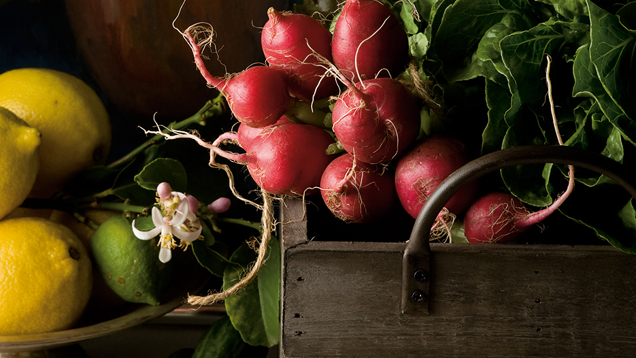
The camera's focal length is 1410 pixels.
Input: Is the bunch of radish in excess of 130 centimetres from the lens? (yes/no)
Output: no
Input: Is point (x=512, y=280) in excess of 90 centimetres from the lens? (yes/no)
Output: no
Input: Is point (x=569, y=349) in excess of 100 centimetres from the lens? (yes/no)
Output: no
